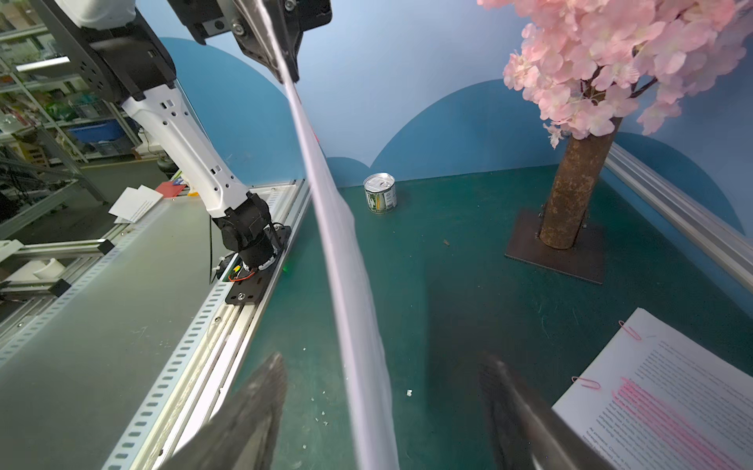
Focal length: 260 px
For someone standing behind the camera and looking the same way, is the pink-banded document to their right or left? Right.
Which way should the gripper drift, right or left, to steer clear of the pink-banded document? Left.
